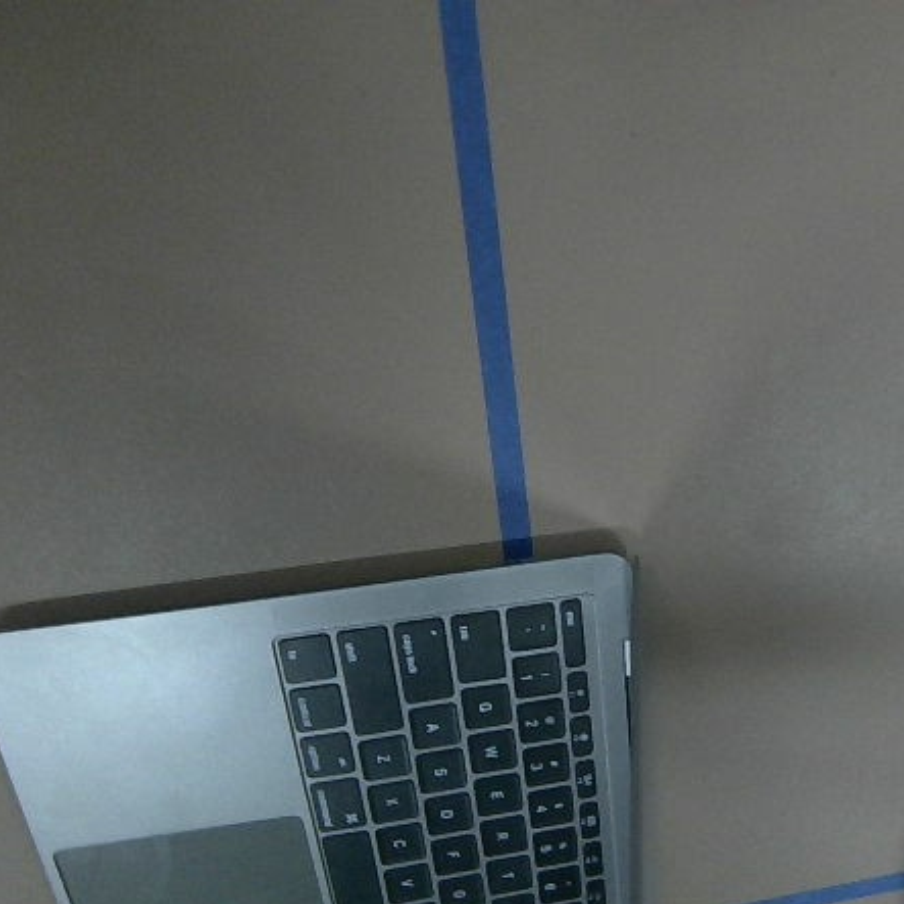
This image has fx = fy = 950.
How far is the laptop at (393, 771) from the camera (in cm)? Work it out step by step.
True span ≈ 21.3 cm
Edge pixels: (14, 781), (632, 766)
Span in pixels = √((632 - 14)² + (781 - 766)²) = 618 px
Depth = focal length × true span / span in pixels = 950 × 21.3 / 618 = 32.7 cm
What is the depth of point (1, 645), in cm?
30.0
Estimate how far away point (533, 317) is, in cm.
28.8
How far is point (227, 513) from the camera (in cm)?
29.8
